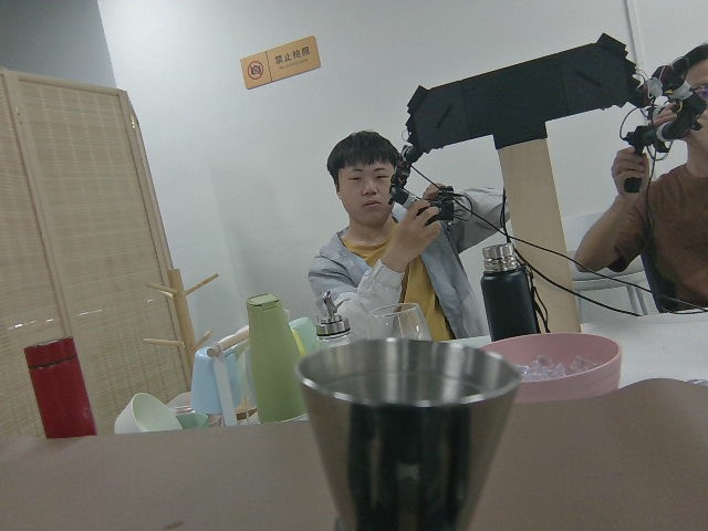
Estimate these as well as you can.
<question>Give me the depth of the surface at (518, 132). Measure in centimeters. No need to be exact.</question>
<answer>about 102 centimeters</answer>
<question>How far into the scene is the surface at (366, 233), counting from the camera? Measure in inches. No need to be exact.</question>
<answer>about 62 inches</answer>
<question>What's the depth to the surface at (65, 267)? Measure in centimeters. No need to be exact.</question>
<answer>about 155 centimeters</answer>
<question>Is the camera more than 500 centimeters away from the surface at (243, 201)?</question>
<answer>no</answer>
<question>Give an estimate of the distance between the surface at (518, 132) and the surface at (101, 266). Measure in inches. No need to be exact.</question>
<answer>about 53 inches</answer>
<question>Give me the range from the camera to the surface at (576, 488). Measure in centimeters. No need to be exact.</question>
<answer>about 33 centimeters</answer>
